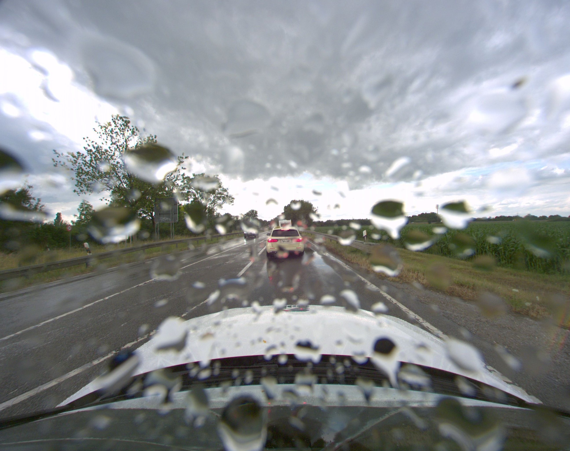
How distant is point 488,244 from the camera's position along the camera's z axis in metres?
10.9

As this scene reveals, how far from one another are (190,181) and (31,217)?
60.0ft

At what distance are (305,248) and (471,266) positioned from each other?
7687 millimetres

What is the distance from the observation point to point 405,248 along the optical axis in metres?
19.2

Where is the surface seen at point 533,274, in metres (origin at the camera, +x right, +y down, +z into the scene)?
(9.01, 1.81, 7.85)

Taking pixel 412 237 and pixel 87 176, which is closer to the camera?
pixel 412 237

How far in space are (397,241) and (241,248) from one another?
581 inches

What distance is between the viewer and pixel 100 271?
8.51 metres

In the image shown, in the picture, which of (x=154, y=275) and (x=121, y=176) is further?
(x=121, y=176)

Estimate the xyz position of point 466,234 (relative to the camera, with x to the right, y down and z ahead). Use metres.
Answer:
(11.00, 0.63, 13.22)

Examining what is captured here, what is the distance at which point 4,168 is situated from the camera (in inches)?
968

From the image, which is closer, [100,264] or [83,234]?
[100,264]

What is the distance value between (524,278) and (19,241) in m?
41.4

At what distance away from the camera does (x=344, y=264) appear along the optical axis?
8160 mm

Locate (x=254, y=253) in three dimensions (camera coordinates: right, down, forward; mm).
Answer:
(-1950, 1629, 12198)

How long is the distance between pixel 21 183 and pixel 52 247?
8.18m

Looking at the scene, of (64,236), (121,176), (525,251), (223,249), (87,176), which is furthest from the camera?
(64,236)

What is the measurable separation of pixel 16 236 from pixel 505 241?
141 ft

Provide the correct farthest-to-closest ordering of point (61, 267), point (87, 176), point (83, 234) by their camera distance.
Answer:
point (83, 234), point (87, 176), point (61, 267)

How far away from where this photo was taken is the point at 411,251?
629 inches

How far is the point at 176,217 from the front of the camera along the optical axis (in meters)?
23.7

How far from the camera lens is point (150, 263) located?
9987mm

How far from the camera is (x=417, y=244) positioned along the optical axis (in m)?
17.4
